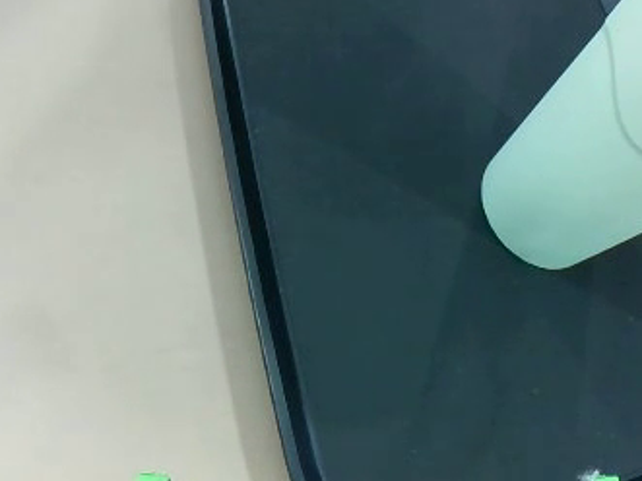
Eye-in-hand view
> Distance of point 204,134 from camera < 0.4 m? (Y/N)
Y
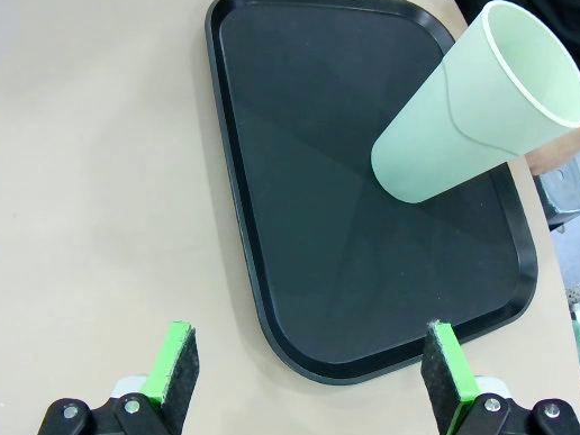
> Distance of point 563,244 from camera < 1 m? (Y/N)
N
